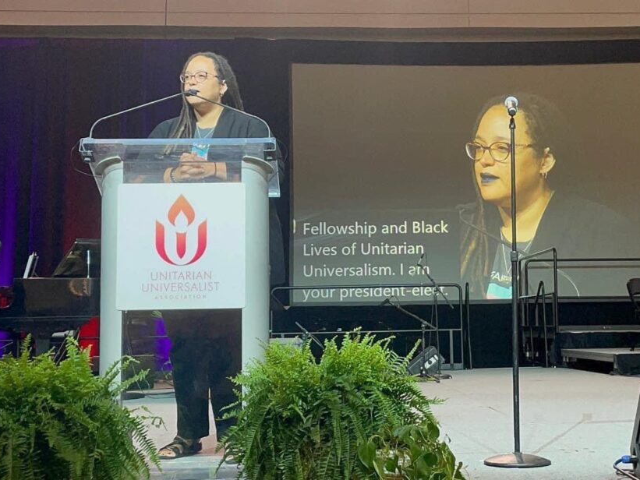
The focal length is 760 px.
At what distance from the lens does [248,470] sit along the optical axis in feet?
5.87

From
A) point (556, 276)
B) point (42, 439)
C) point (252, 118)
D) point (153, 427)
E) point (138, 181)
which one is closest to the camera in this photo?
point (42, 439)

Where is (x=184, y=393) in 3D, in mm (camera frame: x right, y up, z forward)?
(-409, -464, 2311)

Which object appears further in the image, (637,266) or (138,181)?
(637,266)

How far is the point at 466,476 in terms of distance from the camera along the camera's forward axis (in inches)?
92.6

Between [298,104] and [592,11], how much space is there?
3.81m

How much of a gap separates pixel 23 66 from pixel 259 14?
2782mm

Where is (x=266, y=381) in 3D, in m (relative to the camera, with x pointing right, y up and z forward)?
(-0.13, -0.34, 1.82)

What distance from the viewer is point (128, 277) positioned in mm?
2133

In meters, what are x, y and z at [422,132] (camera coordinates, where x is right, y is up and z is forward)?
(1.20, 1.26, 8.92)

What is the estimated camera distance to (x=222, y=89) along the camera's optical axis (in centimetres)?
286

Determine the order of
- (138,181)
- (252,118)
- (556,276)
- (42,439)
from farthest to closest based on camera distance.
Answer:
1. (556,276)
2. (252,118)
3. (138,181)
4. (42,439)

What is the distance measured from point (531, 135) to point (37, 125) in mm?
5684

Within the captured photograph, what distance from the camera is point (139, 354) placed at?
7.72 feet

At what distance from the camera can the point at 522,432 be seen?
3.47m

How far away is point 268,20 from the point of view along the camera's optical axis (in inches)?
361

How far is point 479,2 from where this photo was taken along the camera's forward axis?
30.5 ft

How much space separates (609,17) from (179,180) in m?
8.47

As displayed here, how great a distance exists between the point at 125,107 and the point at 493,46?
4.41m

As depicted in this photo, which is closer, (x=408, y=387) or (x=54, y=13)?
(x=408, y=387)

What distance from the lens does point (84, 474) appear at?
65.6 inches

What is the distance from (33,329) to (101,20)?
4.87 m
